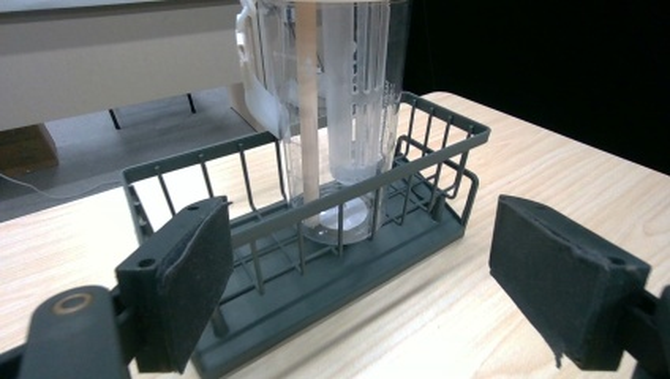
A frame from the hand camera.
camera-to-surface at (604, 169) distance: 40.8 cm.
the surface at (147, 133) z distance from camera: 185.4 cm.
the surface at (465, 228) to the surface at (522, 326) dist: 8.9 cm.
est. distance the surface at (604, 169) to the surface at (566, 185): 7.0 cm.
